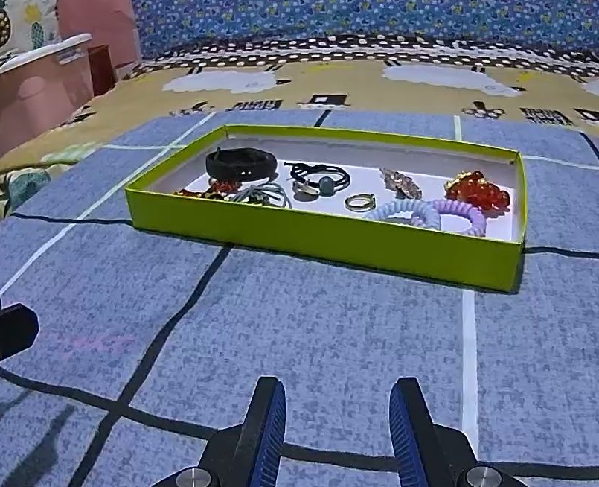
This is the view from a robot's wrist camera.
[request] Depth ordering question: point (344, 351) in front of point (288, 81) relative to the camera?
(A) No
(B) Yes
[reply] (B) Yes
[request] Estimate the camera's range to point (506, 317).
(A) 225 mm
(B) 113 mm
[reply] (A) 225 mm
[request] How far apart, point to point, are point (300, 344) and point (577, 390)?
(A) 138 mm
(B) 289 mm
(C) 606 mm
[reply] (A) 138 mm
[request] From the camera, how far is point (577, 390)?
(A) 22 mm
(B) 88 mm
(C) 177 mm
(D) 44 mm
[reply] (C) 177 mm
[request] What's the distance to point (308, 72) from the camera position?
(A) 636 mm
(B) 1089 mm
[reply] (B) 1089 mm
